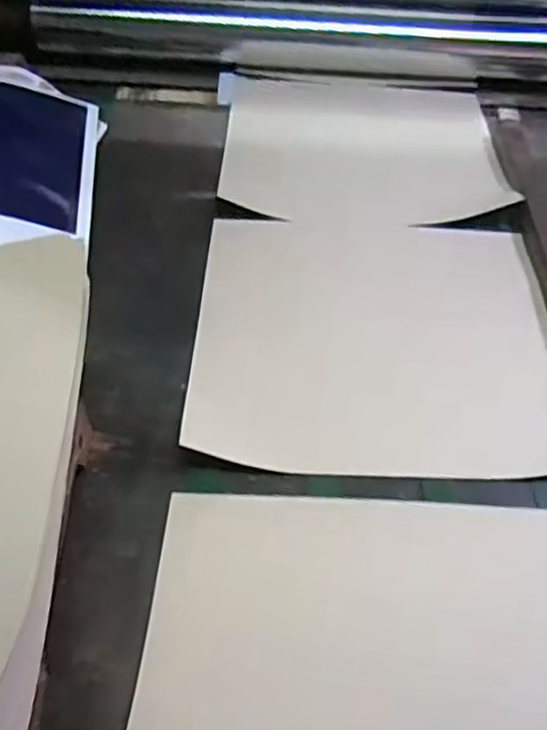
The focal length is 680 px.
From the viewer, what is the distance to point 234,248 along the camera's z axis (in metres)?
0.99

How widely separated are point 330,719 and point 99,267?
61.0 cm

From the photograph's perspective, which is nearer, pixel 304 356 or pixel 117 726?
pixel 117 726

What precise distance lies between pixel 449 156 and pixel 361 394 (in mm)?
544

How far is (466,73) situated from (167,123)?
1.894 ft

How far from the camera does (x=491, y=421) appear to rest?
76.7 cm

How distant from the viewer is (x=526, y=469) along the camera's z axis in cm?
70.6

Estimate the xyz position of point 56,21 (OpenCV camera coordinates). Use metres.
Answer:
(-0.378, -0.595, 1.314)

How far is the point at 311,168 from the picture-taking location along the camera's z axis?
1.15 meters

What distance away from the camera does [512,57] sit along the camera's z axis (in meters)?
1.32

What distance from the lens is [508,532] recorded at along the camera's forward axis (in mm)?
694

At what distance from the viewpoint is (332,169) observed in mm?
1152

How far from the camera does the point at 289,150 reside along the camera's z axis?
1.18 meters

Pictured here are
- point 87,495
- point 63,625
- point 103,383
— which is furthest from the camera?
point 103,383

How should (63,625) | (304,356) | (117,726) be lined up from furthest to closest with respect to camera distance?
(304,356) → (63,625) → (117,726)

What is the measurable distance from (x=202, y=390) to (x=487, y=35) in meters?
1.01

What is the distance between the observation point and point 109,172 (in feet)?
3.44

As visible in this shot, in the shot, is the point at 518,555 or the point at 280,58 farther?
the point at 280,58

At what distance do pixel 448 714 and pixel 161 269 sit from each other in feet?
2.10

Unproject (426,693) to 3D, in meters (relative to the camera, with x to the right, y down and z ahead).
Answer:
(0.162, 0.348, 0.680)

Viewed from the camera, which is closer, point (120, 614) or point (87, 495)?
point (120, 614)

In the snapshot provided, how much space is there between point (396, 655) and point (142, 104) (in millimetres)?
1012

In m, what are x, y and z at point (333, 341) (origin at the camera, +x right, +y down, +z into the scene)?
(0.077, -0.028, 0.887)
